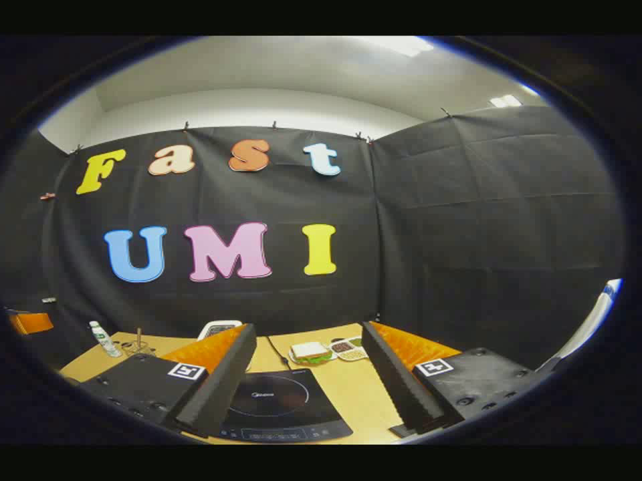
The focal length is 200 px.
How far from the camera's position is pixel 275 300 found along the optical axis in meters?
0.819

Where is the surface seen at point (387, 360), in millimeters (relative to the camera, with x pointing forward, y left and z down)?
(83, -37, 69)

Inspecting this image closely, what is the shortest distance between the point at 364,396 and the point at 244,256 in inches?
28.17

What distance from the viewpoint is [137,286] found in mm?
561

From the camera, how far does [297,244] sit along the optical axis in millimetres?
877

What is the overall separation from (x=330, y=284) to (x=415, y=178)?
71.0cm

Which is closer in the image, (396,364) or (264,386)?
(396,364)

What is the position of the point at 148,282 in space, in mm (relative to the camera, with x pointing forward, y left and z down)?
(596, 730, 183)

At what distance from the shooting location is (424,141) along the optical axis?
0.757 meters

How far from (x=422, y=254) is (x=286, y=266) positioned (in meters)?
0.615

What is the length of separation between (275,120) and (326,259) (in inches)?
38.00

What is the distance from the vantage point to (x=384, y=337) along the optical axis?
109mm

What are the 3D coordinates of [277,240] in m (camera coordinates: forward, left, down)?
(0.839, 0.183, 0.000)

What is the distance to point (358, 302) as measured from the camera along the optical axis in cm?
98.1

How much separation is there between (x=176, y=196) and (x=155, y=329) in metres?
0.704

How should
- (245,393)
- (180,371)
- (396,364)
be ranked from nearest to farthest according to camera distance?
1. (180,371)
2. (396,364)
3. (245,393)

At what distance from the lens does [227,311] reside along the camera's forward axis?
0.738 m

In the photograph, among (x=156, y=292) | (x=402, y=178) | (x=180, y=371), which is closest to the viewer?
(x=180, y=371)

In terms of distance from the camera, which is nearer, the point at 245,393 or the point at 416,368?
the point at 416,368

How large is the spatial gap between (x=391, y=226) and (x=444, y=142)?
0.587 m

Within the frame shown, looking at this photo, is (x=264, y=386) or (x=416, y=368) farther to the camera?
(x=264, y=386)

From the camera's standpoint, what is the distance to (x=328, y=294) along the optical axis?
91.6cm

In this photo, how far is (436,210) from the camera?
0.772 metres
